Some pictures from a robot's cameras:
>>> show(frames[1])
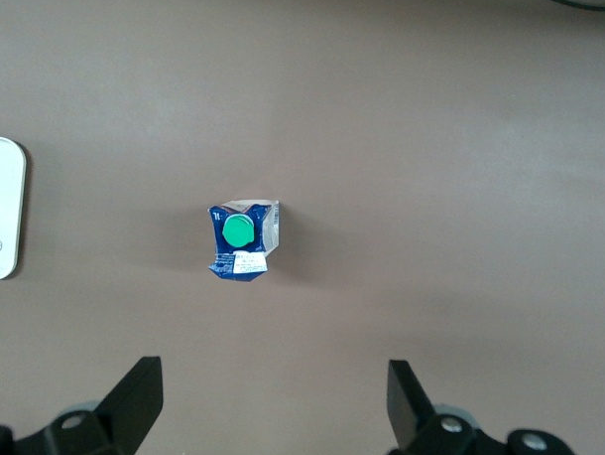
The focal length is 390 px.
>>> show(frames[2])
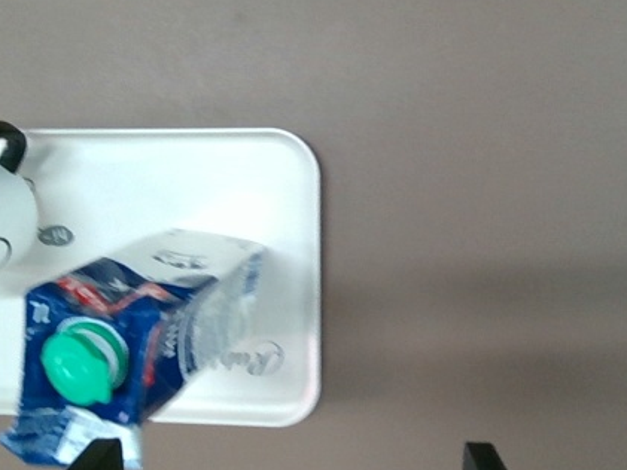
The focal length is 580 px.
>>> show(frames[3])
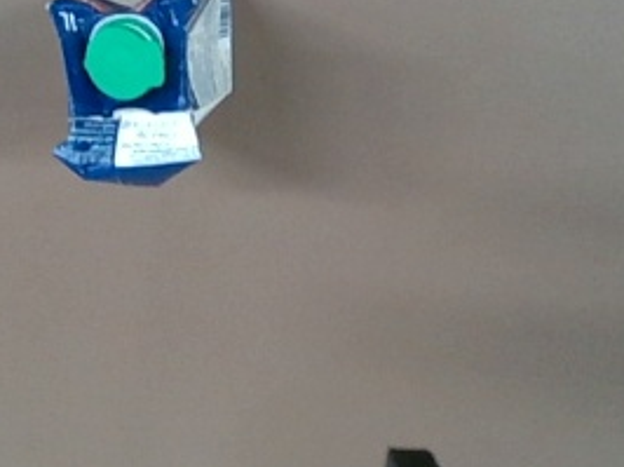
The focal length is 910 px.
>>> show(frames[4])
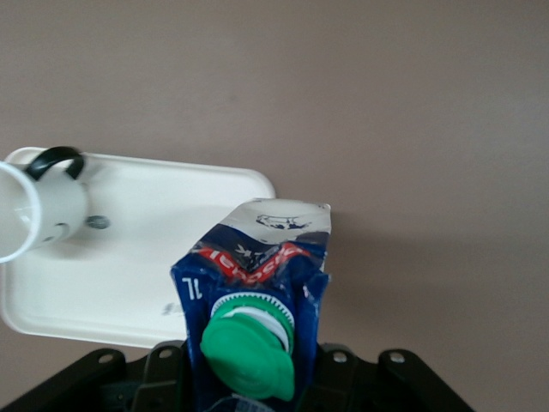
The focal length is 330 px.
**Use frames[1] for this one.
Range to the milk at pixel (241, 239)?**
~0.400 m

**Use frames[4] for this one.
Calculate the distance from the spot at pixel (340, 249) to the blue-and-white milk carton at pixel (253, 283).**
~0.292 m

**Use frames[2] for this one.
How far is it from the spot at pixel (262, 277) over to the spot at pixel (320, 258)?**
~0.045 m

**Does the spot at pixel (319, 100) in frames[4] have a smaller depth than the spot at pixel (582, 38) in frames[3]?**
Yes

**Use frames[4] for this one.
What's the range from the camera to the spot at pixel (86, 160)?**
~0.356 m

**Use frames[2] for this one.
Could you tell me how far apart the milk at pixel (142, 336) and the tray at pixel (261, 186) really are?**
~0.192 m

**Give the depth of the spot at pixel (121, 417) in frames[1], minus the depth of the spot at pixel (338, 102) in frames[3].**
-0.442 m

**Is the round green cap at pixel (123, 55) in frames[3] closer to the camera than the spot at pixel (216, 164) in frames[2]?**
Yes

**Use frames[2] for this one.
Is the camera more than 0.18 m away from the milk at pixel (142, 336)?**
Yes

